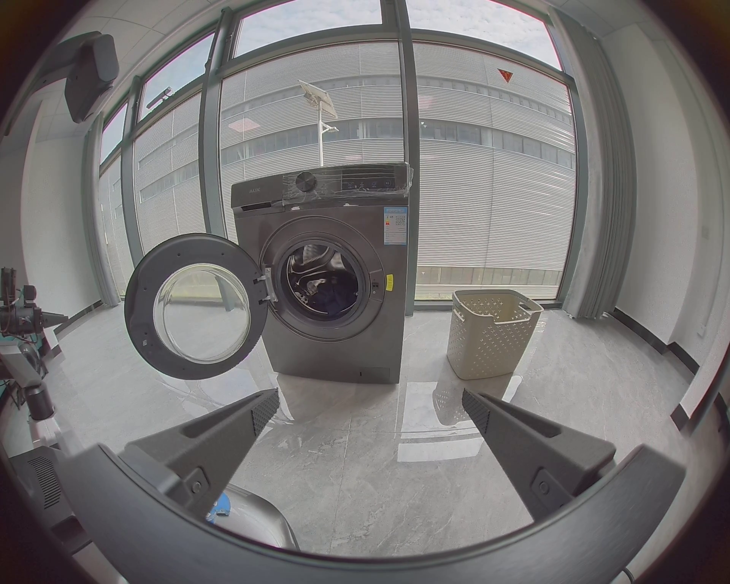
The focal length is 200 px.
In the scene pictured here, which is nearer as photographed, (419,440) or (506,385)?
(419,440)

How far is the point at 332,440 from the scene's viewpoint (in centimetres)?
57.8

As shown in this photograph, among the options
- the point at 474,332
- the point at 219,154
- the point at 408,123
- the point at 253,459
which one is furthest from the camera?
the point at 219,154

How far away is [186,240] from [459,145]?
143.7cm

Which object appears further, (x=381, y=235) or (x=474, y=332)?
(x=474, y=332)

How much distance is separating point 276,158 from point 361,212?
3.606ft

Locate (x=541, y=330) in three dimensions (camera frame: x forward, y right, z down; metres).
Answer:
(1.057, 1.201, 0.267)

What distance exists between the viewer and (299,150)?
43.88 inches

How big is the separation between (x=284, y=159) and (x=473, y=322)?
147.5 cm

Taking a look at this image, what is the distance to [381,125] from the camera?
3.354 ft

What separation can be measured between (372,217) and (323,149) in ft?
3.147

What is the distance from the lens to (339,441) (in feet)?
1.881

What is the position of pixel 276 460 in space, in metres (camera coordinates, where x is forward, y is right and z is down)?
(0.490, -0.293, 0.552)

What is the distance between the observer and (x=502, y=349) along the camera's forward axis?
0.715 meters

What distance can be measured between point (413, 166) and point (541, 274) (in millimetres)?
1335

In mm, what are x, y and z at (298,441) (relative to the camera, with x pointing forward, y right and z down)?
(561, -232, 519)

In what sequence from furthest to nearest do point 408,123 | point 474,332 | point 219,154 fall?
1. point 219,154
2. point 408,123
3. point 474,332

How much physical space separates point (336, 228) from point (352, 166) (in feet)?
0.606

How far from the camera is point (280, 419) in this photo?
638mm

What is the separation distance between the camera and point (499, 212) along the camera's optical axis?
3.747ft

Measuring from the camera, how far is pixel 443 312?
1387 mm

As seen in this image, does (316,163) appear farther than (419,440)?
Yes

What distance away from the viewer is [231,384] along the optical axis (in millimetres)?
778
